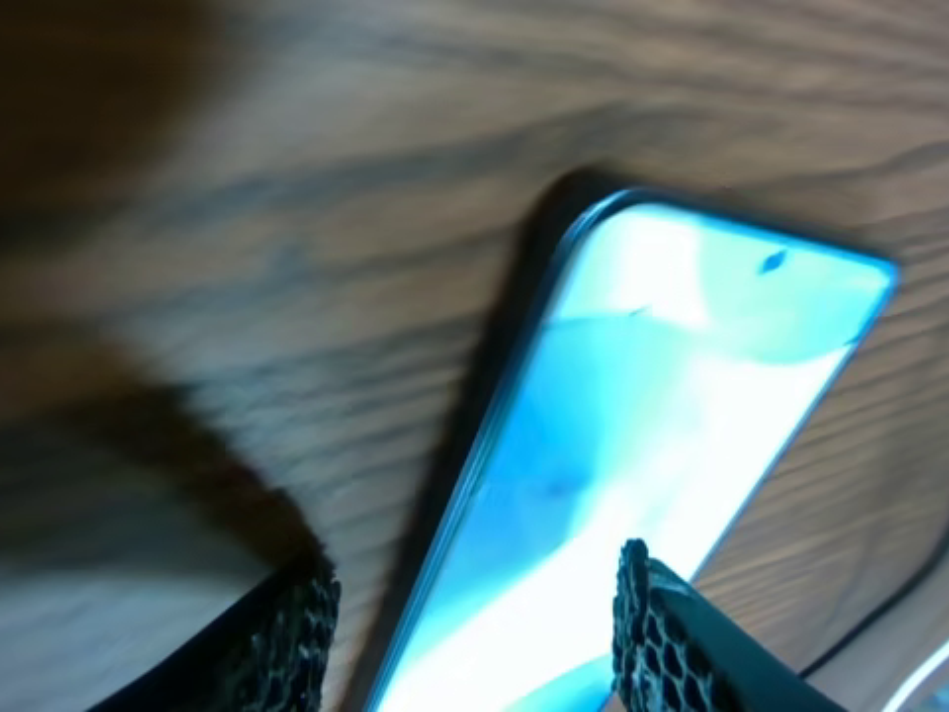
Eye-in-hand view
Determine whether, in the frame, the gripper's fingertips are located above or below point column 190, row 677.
above
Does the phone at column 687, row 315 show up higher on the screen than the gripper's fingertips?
yes
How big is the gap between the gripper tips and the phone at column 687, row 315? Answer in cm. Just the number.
5.0
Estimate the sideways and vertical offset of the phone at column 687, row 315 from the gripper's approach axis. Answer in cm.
3.0 to the right; 3.8 up
